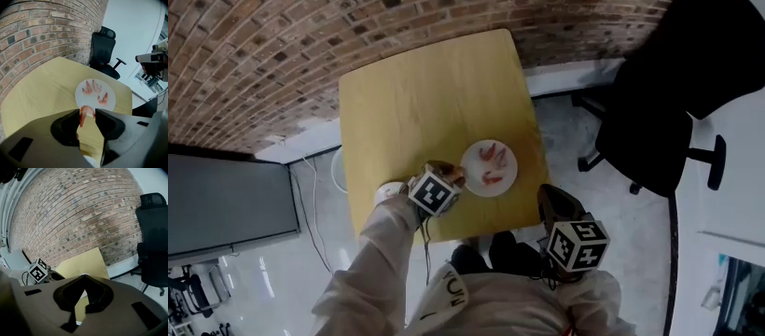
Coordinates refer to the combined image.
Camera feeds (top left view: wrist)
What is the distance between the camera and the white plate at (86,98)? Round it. about 7 inches
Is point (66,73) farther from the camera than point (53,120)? yep
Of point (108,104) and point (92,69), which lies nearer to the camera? point (108,104)
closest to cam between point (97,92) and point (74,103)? point (74,103)
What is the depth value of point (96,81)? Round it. about 8 inches
